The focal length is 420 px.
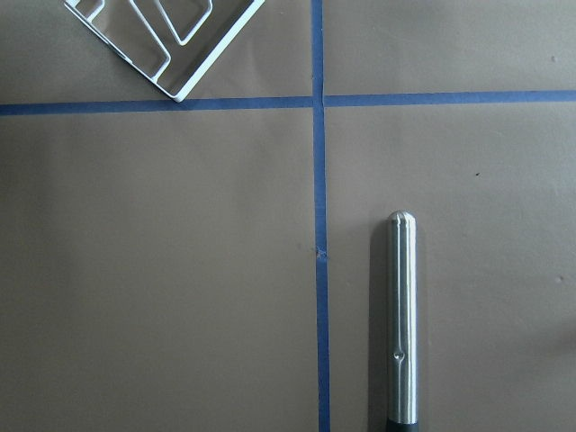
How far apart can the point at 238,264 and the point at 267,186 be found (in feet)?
0.24

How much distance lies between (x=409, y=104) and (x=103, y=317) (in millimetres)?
325

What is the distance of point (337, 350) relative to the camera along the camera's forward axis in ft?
1.19

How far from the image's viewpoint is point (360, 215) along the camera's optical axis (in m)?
0.36

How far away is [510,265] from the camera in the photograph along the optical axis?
1.184 feet

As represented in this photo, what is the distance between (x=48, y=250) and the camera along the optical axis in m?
0.37

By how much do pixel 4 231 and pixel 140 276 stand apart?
0.417 ft

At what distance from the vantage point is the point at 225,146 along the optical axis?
0.37 metres

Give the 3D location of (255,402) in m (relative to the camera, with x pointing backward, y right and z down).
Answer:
(-0.363, -0.029, 0.160)

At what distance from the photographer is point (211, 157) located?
366 mm

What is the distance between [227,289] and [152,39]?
0.23 metres

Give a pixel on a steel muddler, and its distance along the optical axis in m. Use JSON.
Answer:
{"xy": [402, 325], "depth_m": 0.345}

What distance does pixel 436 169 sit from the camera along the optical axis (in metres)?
0.36

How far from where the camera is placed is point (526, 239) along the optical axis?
1.184 ft

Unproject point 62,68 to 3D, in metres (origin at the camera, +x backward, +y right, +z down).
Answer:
(-0.369, -0.200, -0.132)
